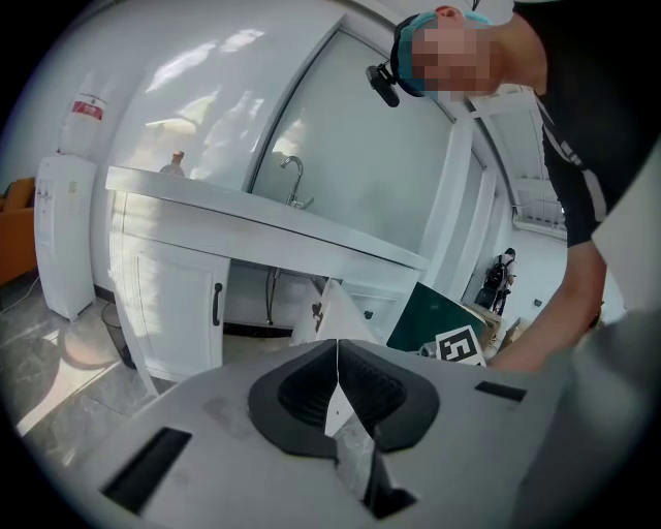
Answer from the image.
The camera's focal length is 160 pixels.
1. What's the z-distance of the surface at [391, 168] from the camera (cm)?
107.5 centimetres.
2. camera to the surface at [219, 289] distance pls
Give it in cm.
31.4 centimetres.
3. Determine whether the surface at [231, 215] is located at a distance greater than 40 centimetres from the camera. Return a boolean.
False
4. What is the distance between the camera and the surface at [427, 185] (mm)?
1273 millimetres.
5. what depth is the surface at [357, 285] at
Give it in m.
0.463 metres.
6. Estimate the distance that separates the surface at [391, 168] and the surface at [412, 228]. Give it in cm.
56.6 centimetres.
